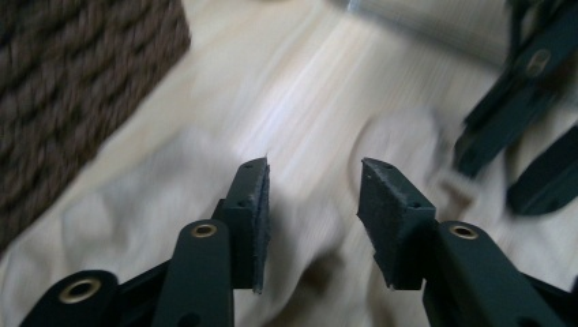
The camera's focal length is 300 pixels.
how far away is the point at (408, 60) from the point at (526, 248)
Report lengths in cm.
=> 11.0 cm.
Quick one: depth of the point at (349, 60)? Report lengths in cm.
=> 16.8 cm.
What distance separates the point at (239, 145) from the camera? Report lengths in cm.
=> 14.2 cm.
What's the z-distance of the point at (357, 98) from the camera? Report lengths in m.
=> 0.156 m.
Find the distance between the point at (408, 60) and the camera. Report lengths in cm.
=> 17.0 cm.
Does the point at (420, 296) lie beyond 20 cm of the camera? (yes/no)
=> No.
